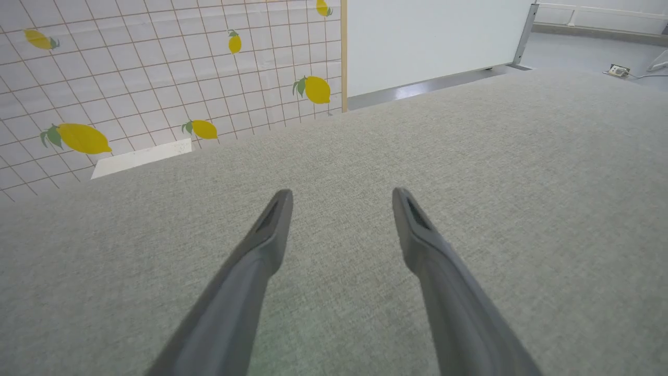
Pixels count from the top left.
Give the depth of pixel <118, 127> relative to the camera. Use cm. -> 58 cm
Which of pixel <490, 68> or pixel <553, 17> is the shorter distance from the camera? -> pixel <490, 68>
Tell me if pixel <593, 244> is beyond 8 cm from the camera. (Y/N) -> Y
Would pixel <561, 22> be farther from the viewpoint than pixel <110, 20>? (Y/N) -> Y
